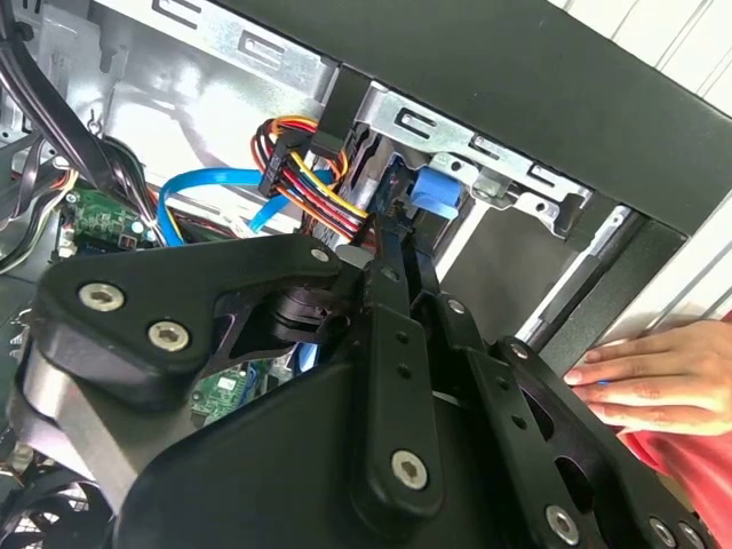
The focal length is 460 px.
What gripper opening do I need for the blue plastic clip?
0.016 m
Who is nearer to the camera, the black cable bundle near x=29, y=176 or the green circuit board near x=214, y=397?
the black cable bundle
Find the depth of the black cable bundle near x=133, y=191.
0.231 m
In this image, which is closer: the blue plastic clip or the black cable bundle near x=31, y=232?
the blue plastic clip
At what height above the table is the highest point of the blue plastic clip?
0.162 m
